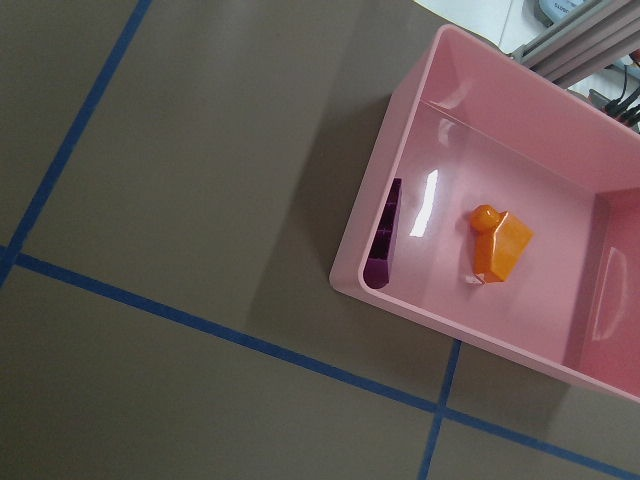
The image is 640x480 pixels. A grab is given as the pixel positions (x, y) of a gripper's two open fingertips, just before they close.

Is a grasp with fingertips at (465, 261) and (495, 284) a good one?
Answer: Yes

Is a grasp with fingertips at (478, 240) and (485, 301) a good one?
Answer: No

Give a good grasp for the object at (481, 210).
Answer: [[473, 202], [493, 287]]

